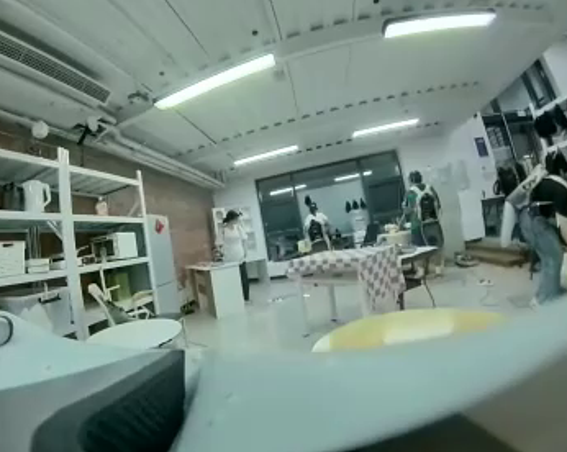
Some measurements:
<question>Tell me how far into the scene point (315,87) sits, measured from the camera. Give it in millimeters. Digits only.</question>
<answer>3262</answer>
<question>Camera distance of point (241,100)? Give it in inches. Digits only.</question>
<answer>124.1</answer>
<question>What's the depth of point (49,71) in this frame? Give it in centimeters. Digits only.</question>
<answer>118.0</answer>
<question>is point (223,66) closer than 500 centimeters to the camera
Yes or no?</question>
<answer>yes</answer>
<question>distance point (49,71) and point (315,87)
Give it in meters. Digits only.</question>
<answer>3.117</answer>
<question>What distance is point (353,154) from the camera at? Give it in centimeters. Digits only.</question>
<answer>567.6</answer>
